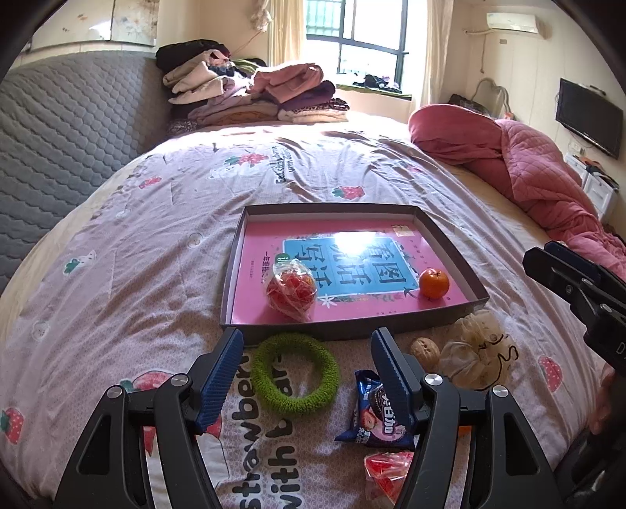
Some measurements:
Between the spot at (504, 373) and the spot at (409, 444), the lens is nearest to the spot at (409, 444).
Along the camera's viewing axis, the spot at (194, 291) is 26.8 centimetres out.
In camera coordinates, the spot at (276, 455) has a depth of 14.7 centimetres.
Weighing the spot at (438, 260) against the spot at (278, 108) for camera distance, the nearer is the spot at (438, 260).
The spot at (214, 162) appears at a camera distance of 56.3 centimetres.
Taking depth into account, the spot at (278, 108) and the spot at (276, 455) are 133.7 centimetres apart.
